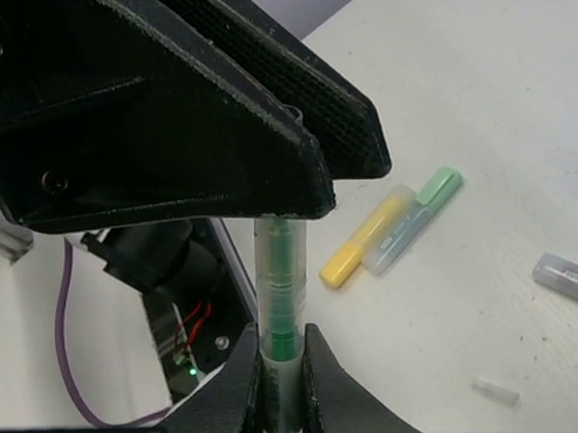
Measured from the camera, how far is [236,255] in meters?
0.581

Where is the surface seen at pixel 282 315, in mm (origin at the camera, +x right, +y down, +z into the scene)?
(-1, 20, 106)

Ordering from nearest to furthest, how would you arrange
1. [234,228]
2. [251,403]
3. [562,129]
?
[251,403]
[562,129]
[234,228]

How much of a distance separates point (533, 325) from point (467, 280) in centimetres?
6.4

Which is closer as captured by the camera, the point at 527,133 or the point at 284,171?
the point at 284,171

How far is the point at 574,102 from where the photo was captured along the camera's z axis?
0.476m

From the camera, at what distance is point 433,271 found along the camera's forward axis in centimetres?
46.0

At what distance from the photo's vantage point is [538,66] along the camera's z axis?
0.513 meters

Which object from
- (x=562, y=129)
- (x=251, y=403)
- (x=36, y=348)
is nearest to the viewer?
(x=251, y=403)

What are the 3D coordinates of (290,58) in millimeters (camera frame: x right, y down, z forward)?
(0, -30, 104)

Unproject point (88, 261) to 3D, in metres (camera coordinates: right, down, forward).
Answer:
(-0.259, 0.058, 0.694)

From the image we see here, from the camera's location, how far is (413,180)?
516 mm

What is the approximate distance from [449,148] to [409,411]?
0.812ft

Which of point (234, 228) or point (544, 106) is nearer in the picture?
point (544, 106)

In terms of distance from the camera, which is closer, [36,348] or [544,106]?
[544,106]

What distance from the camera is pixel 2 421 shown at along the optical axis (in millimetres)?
625

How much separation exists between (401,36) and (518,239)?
295 mm

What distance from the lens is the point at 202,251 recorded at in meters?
0.547

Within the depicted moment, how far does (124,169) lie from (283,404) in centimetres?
6.0

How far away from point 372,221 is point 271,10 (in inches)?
14.26

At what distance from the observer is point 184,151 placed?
0.335ft

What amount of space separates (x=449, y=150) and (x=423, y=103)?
70 mm

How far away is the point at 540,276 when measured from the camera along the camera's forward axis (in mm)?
406
